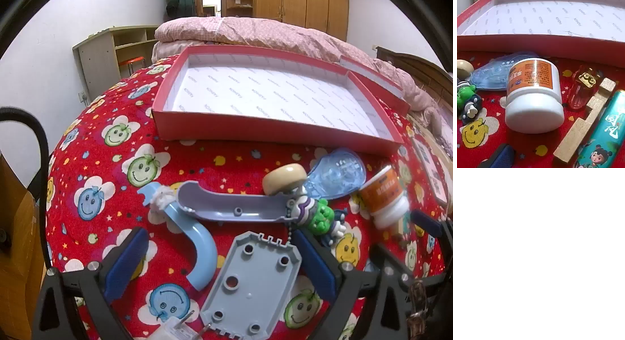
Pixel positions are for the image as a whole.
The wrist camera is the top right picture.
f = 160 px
The distance from the camera to point (x=560, y=127) is 11.5 centimetres.
From the viewpoint of this photo, the blue correction tape dispenser near (x=503, y=74) is 15.0 centimetres away.
The 3D distance between point (x=543, y=129) and the blue correction tape dispenser near (x=503, y=74) comes to 7.1 centimetres.
The estimated depth of the teal lighter near (x=606, y=133) from the camera is 9.6 centimetres.
The Euclidean distance from point (x=498, y=84) to the teal lighter near (x=606, y=133) measures 10.5 centimetres.
As the crow flies, point (x=565, y=134) to point (x=475, y=112) is 8.2 centimetres.
Point (x=565, y=134) has a depth from the camera of 11.1 centimetres.
